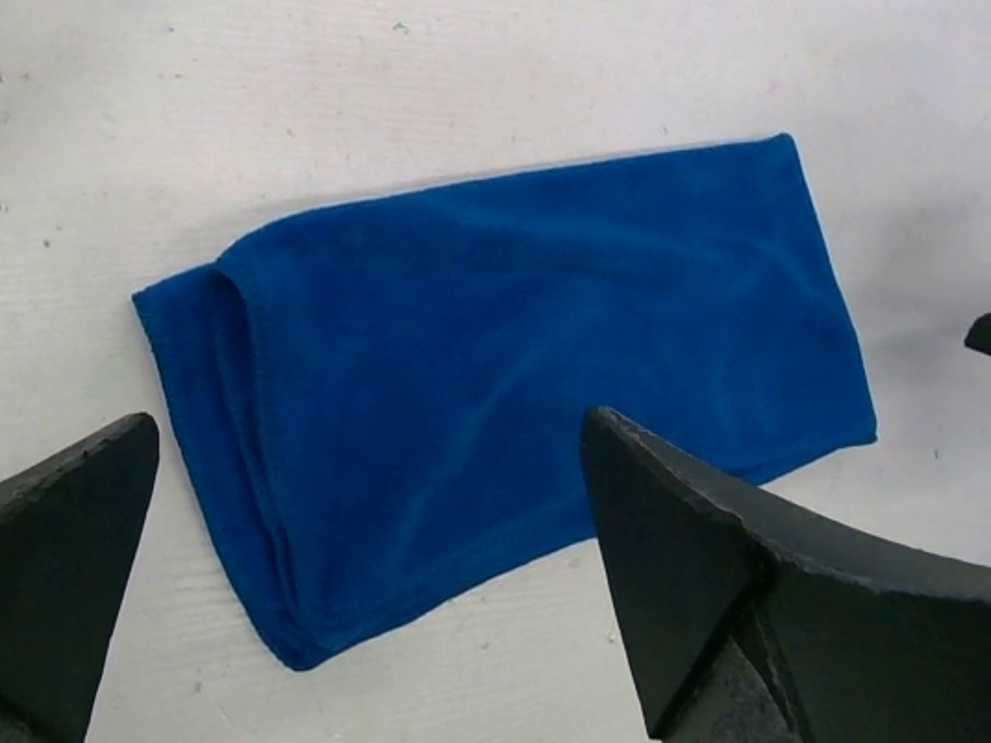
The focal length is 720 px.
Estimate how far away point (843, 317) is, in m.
0.32
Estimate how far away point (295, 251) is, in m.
0.25
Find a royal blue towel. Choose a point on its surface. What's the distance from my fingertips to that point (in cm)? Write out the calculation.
Where the fingertips would meet: pixel (370, 423), depth ≈ 14.8 cm
Royal blue towel: pixel (384, 367), depth ≈ 26.2 cm
Ahead = object depth - fingertip depth = 26.2 - 14.8 = 11.4 cm
Right of the fingertips ≈ -0.1 cm
Down from the fingertips ≈ -0.1 cm
Total distance = √(ahead² + right² + down²) = √(11.4² + (-0.1)² + (-0.1)²) = 11.4 cm
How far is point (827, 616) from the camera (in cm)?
6.5
